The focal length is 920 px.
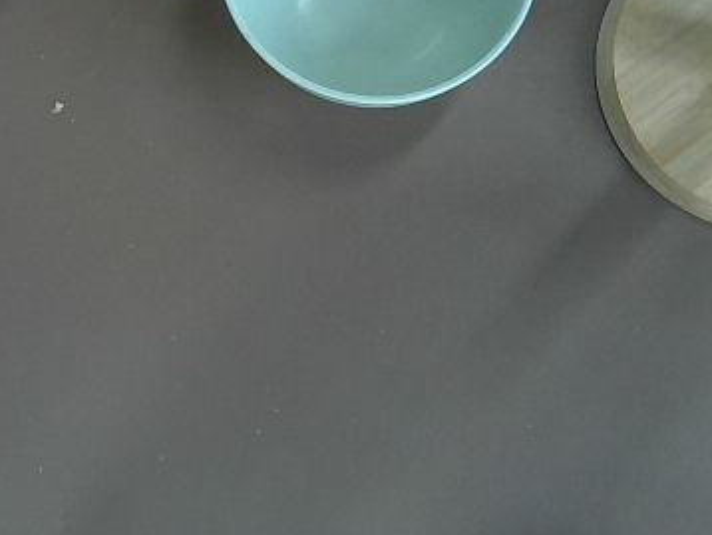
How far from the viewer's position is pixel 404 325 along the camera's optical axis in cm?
41.7

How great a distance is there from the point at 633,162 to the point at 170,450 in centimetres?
24.6

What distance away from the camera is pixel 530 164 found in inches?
16.81

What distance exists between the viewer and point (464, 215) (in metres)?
0.423

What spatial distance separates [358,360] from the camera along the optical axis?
1.360ft

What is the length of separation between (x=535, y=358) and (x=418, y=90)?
0.428 feet

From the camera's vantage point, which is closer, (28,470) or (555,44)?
(28,470)

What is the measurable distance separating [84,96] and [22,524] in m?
0.194

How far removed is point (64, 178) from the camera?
41.8 cm

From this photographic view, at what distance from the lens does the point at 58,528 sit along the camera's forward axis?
15.84 inches

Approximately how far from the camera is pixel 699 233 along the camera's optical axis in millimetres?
427

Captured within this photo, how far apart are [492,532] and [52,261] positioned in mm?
228

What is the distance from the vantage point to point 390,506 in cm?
40.9

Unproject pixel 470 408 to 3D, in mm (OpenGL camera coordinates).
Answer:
(50, -62, -414)

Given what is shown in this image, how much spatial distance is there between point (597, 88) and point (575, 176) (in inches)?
1.71

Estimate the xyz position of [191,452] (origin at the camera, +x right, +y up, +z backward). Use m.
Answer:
(-0.072, -0.081, -0.408)

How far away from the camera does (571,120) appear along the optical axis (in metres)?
0.430

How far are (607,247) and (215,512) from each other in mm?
210

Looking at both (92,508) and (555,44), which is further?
(555,44)

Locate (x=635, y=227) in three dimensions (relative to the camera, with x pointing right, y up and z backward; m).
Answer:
(0.127, 0.018, -0.426)
